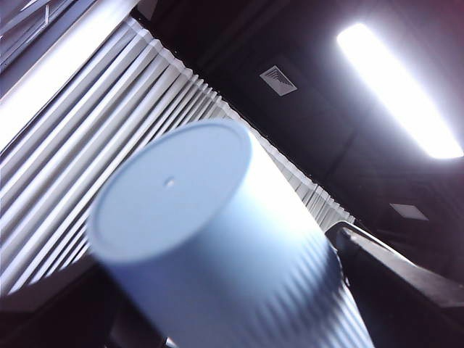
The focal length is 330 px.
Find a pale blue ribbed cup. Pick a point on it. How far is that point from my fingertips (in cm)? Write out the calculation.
Where the fingertips would meet: pixel (237, 240), depth: about 13.3 cm
Pale blue ribbed cup: pixel (189, 218), depth: about 8.8 cm
Ahead = object depth - fingertip depth = 8.8 - 13.3 = -4.5 cm
Right of the fingertips: about -1.3 cm
Down from the fingertips: about -1.5 cm
Straight-line distance = sqrt(ahead^2 + right^2 + down^2) = sqrt((-4.5)^2 + (-1.3)^2 + (-1.5)^2) = 4.9 cm
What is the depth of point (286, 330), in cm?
9.3
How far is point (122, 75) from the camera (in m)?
2.868
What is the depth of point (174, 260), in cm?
8.5
